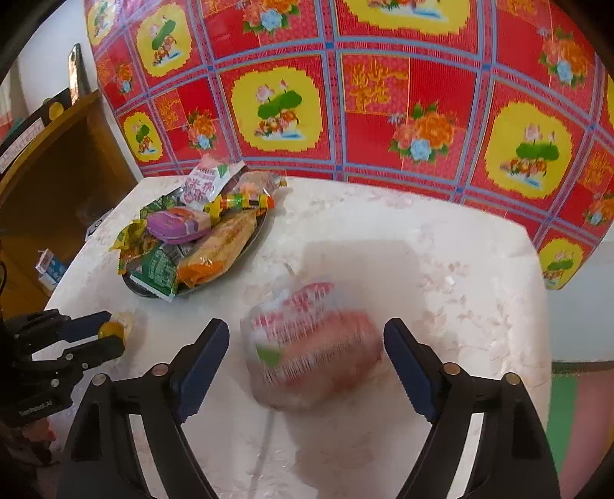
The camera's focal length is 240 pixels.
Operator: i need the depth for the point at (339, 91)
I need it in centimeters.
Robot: 19.2 centimeters.
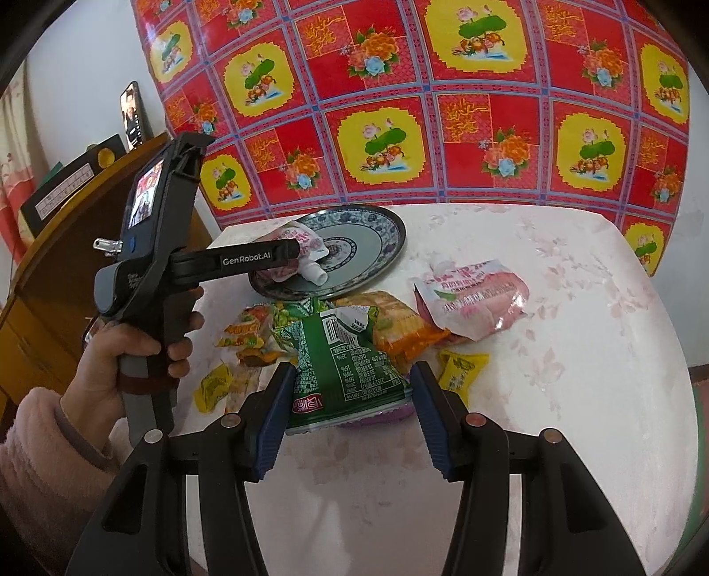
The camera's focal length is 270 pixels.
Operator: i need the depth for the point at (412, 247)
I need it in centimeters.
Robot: 27.3 centimeters.
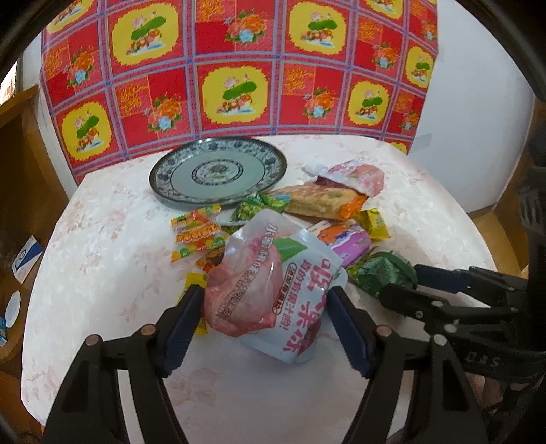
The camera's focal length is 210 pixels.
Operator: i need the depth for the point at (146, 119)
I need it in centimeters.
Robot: 28.6 centimeters.
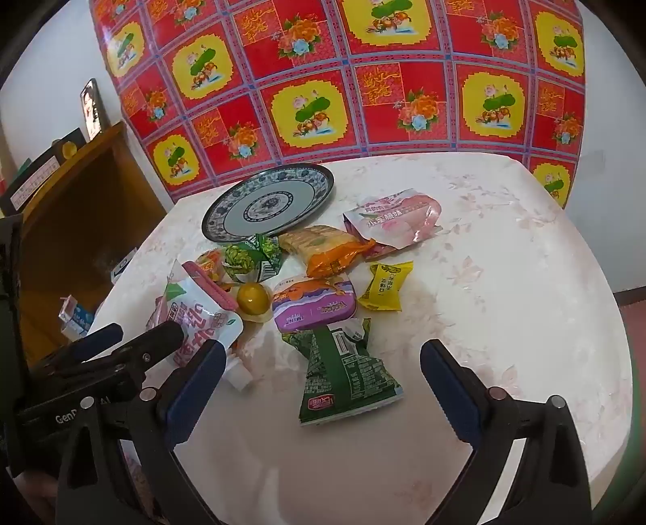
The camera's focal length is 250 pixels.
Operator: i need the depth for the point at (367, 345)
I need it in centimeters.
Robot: 15.2 centimeters.
